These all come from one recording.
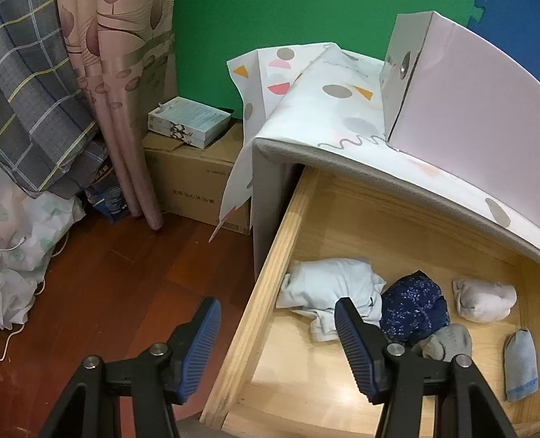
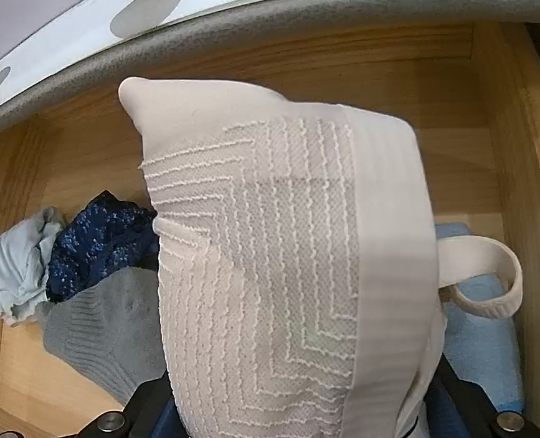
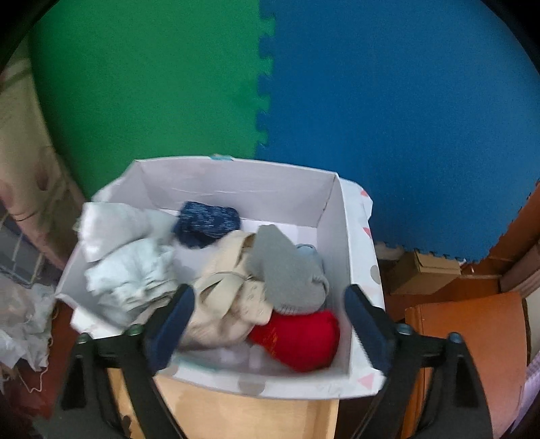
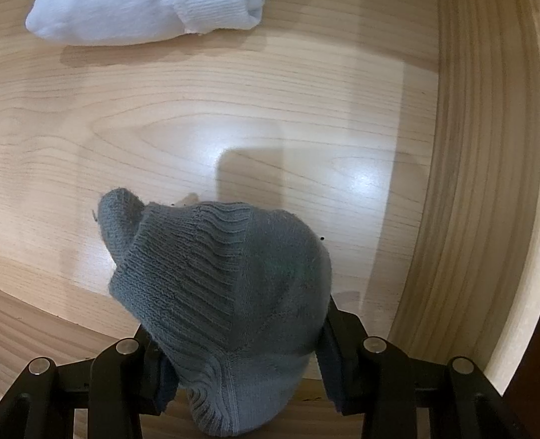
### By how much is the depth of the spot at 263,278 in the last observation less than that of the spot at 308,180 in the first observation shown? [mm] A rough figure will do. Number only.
157

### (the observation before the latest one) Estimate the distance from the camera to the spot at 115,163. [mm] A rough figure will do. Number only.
440

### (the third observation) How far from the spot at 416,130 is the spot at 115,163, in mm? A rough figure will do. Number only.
735

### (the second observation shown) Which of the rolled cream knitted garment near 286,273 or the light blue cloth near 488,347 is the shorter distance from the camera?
rolled cream knitted garment

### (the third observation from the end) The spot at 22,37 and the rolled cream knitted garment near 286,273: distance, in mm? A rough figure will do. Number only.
177

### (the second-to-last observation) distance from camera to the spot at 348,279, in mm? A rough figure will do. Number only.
165

